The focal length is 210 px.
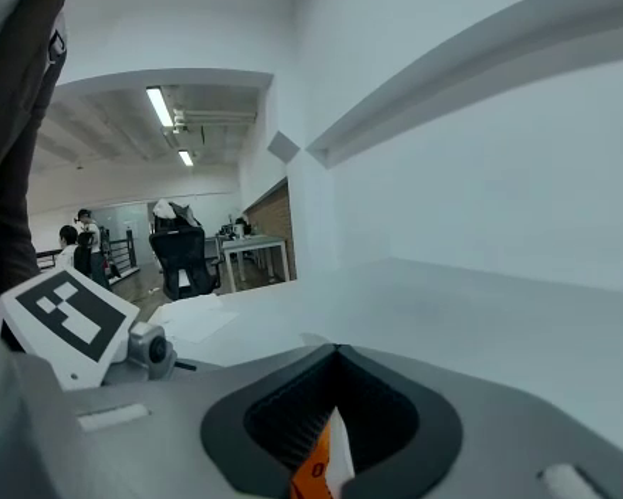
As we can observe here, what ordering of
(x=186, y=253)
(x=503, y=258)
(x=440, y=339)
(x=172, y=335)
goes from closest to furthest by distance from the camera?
(x=440, y=339)
(x=172, y=335)
(x=503, y=258)
(x=186, y=253)

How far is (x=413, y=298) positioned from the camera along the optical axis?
514 millimetres

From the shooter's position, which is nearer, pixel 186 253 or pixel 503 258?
pixel 503 258

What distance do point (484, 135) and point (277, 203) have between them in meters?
2.753

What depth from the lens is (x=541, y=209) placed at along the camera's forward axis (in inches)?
15.11

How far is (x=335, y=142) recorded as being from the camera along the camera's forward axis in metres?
1.326

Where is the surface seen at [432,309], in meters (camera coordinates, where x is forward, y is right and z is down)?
(0.435, 0.273, 0.142)

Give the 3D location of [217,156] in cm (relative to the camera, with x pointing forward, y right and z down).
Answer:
(545.9, -260.9, -249.4)

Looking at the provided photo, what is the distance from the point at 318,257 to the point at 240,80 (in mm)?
1531

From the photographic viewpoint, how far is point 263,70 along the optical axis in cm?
132.3

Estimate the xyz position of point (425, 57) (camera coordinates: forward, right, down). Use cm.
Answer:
(47.9, 34.2, -62.1)

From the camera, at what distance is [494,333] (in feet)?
0.958

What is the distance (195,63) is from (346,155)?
1312 mm

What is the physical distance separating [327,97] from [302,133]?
1.267 feet

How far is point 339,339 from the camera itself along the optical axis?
15.43 inches

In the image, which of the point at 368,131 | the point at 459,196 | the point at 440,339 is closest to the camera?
the point at 440,339

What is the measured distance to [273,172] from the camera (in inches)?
101.88

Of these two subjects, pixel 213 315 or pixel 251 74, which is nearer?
pixel 213 315

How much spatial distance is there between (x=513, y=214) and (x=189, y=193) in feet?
21.202

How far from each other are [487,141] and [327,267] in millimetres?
1252

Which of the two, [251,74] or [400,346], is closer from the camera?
[400,346]

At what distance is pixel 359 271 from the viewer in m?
0.839

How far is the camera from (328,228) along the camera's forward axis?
153.5 centimetres
